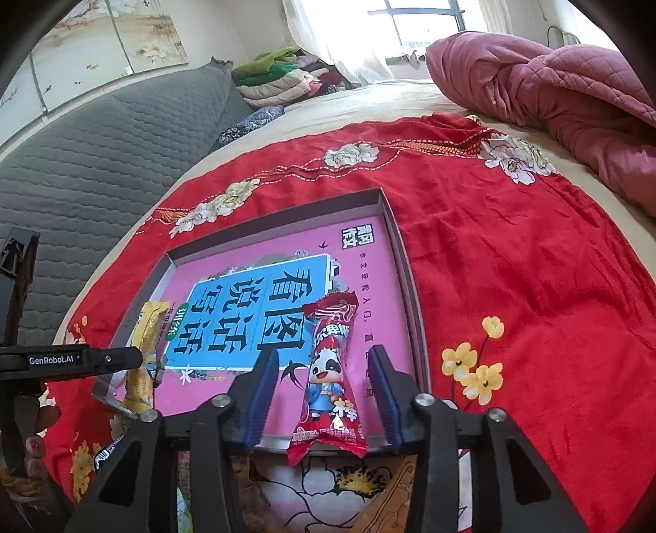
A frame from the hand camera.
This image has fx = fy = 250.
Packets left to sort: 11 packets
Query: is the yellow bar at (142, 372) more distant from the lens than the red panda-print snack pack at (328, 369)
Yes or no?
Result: yes
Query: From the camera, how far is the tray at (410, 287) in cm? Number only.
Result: 14.8
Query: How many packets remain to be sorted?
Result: There are 11 packets left to sort.
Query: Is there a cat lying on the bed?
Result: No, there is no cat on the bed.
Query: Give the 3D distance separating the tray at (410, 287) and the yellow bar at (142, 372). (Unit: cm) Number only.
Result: 22.8
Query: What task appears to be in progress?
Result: The gripper appears to be picking up or placing a red packet at the shallow box.
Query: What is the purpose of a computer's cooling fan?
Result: A cooling fan moves air through the computer to keep its components from overheating.
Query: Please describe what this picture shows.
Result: A black two-fingered gripper is positioned over a bed with a red floral cloth, where a grey-rimmed box with a pink and blue interior holds a red packet with a panda print and a yellow packet, while folded clothes and a pink quilt lie farther back.
